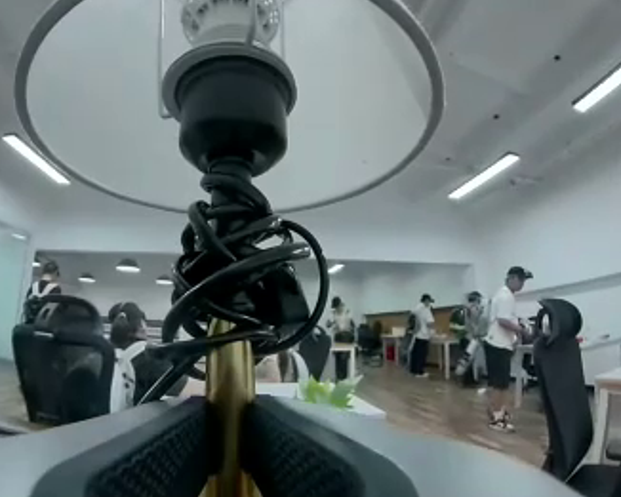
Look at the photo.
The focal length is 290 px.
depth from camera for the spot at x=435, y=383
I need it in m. 4.64 m.
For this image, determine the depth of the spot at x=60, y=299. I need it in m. 0.76 m.
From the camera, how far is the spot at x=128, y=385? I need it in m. 1.05 m.
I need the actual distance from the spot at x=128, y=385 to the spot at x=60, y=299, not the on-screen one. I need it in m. 0.54 m.
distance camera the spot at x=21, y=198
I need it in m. 3.10 m.
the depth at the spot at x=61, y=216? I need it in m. 3.59 m.
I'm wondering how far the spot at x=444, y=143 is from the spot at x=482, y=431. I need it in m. 3.45 m.
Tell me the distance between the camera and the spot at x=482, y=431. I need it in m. 2.45 m.
